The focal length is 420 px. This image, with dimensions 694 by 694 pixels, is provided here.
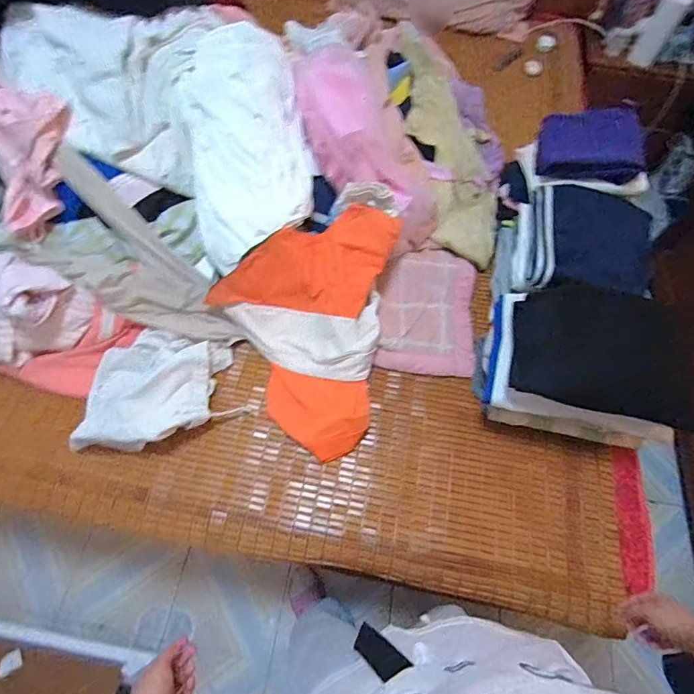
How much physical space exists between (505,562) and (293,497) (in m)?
0.42

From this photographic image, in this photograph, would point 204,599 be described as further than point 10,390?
Yes

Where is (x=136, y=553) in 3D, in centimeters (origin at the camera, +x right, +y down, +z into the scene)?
(-61.8, 60.5, 125.7)

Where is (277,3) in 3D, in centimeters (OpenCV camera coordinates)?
(-27.2, -134.3, 164.0)

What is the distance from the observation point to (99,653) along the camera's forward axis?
1015mm

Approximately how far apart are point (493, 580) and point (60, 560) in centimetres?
120.4

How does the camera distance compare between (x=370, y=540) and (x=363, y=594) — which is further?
(x=363, y=594)

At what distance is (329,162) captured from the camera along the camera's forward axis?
3.221ft

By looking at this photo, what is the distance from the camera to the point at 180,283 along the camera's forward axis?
95.5cm

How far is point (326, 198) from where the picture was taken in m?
1.02

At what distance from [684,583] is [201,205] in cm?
168.9

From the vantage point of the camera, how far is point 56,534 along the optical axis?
1.27 metres

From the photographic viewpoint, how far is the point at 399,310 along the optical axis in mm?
986

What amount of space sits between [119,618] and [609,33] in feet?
8.48

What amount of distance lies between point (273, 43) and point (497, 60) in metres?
1.00

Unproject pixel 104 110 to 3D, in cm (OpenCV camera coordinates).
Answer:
(-50.9, -49.9, 88.8)

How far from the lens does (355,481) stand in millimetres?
872

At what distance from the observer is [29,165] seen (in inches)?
34.90

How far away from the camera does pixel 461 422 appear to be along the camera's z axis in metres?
0.92

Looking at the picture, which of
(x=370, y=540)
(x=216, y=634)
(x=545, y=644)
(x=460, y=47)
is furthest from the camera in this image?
(x=460, y=47)

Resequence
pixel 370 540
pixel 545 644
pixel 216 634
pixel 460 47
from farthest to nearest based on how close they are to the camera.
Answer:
pixel 460 47, pixel 216 634, pixel 370 540, pixel 545 644

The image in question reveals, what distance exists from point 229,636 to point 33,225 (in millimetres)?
1154

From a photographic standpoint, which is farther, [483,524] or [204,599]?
[204,599]
